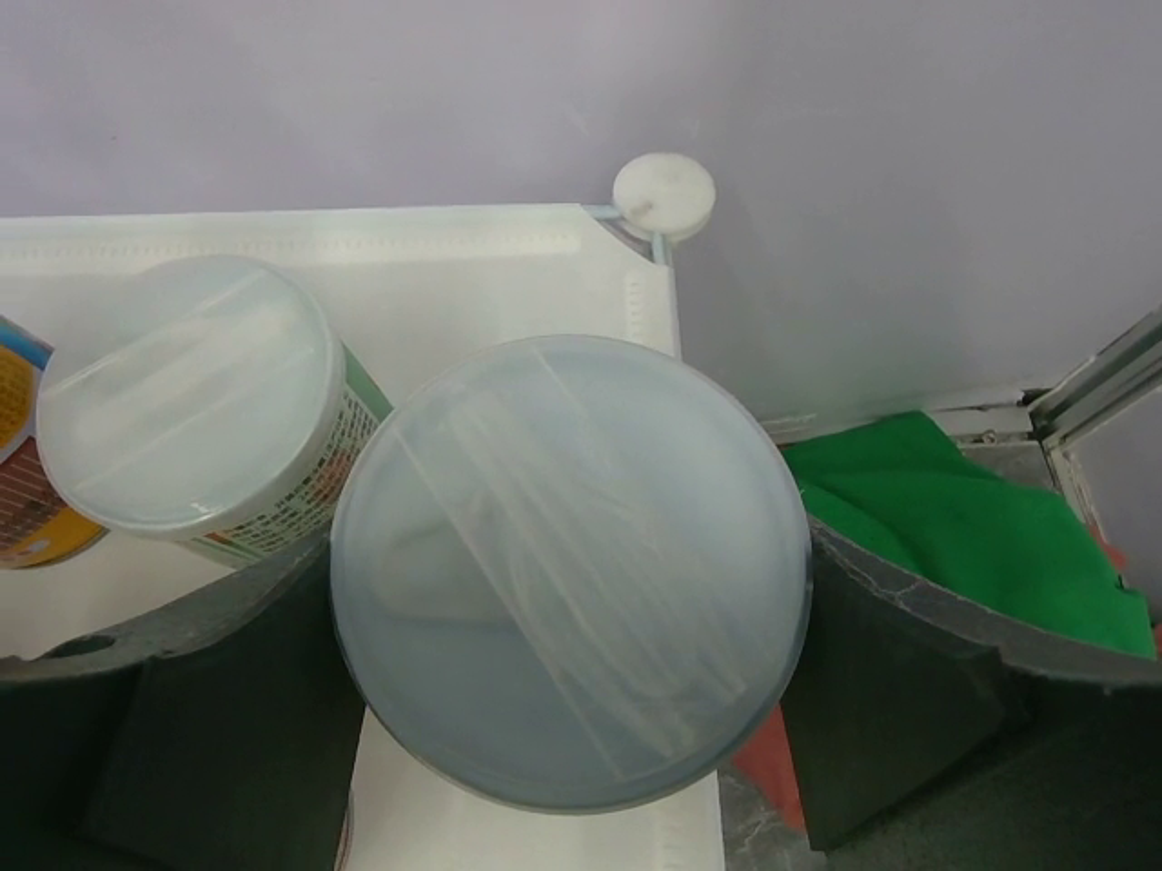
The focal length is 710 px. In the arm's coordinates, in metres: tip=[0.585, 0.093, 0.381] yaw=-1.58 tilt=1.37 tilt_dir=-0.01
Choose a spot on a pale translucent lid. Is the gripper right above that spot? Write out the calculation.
Pale translucent lid: pixel (571, 585)
Going straight down, the gripper lands at: (572, 517)
Gap right in the picture ≈ 0.000 m
Gap up in the picture ≈ -0.024 m
Picture right, in the arm's axes = (cos(yaw), sin(yaw)) = (cos(-1.58), sin(-1.58)) = (-0.009, -1.000)
Picture up, in the arm's axes = (-sin(yaw), cos(yaw)) = (1.000, -0.009)
Move = gap right × picture right + gap up × picture up = 0.000 × (-0.009, -1.000) + (-0.024) × (1.000, -0.009) = (-0.024, 0.000) m
Goal = tip + move = (0.585, 0.093) + (-0.024, 0.000) = (0.561, 0.093) m
Length of the move = √((-0.024)² + 0.000²) = 0.024 m
Lined up (within 0.02 m)? 0.024 ≥ 0.02, so no
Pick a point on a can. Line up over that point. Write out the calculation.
Can: pixel (42, 530)
Going straight down, the gripper lands at: (572, 517)
Gap right in the picture ≈ -0.150 m
Gap up in the picture ≈ 0.015 m
Picture right, in the arm's axes = (cos(yaw), sin(yaw)) = (cos(-1.58), sin(-1.58)) = (-0.009, -1.000)
Picture up, in the arm's axes = (-sin(yaw), cos(yaw)) = (1.000, -0.009)
Move = gap right × picture right + gap up × picture up = -0.150 × (-0.009, -1.000) + 0.015 × (1.000, -0.009) = (0.016, 0.150) m
Goal = tip + move = (0.585, 0.093) + (0.016, 0.150) = (0.601, 0.243) m
Length of the move = √(0.016² + 0.150²) = 0.151 m
Lined up before the move (within 0.02 m)? 0.151 ≥ 0.02, so no
